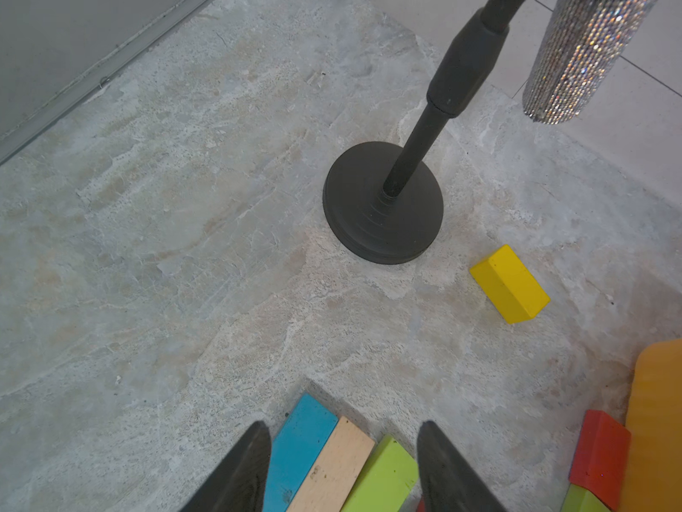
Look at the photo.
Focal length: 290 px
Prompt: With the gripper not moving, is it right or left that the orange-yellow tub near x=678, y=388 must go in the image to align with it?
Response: Left.

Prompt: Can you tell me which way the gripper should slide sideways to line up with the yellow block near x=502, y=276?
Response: Right.

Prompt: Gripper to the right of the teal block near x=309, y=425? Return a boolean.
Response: True

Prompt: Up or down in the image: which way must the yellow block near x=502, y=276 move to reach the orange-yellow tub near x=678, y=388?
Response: Down.

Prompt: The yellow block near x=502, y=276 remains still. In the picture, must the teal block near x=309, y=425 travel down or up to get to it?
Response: Up.

